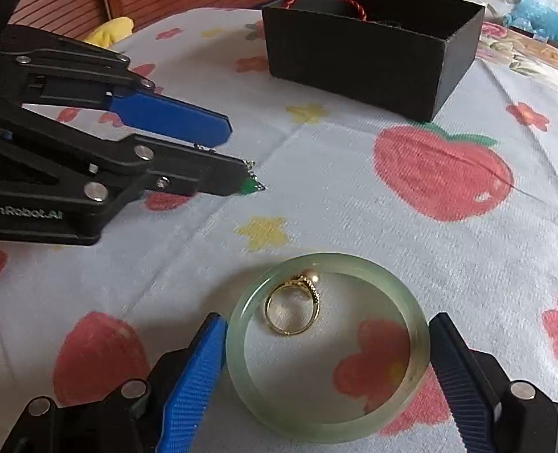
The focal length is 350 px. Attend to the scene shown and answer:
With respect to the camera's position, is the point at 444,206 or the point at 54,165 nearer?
the point at 54,165

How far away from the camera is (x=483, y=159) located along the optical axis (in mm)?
171

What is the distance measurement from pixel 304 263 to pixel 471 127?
14.3cm

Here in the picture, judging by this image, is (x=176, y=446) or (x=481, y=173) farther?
(x=481, y=173)

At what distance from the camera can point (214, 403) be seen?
110 mm

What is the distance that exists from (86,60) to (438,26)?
261 mm

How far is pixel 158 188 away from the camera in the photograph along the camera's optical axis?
4.79 inches

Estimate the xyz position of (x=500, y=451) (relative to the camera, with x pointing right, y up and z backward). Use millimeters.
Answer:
(45, -49, -52)

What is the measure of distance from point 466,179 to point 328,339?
111 millimetres

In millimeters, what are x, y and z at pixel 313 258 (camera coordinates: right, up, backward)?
(14, -12, -138)

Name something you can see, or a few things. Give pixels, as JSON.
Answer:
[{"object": "pale green bangle", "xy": [327, 423]}]

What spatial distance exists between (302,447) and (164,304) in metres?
0.08

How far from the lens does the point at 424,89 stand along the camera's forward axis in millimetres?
177

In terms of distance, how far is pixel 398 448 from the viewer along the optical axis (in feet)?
0.30

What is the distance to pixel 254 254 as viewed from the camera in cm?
14.8

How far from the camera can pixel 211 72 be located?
0.27 metres

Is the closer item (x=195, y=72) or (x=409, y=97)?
(x=409, y=97)

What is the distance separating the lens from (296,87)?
0.23 m
